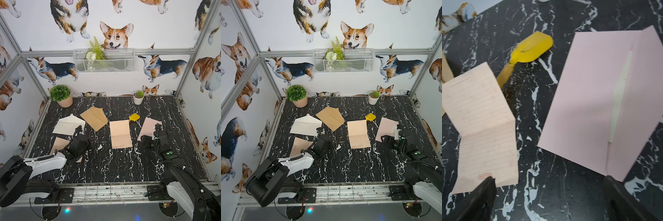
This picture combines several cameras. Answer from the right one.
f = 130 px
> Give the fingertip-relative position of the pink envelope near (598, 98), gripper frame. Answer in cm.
The fingertips will meet the pink envelope near (598, 98) after a gripper-frame move of 7.5 centimetres to the right, 1.6 centimetres up and 12.3 centimetres forward.
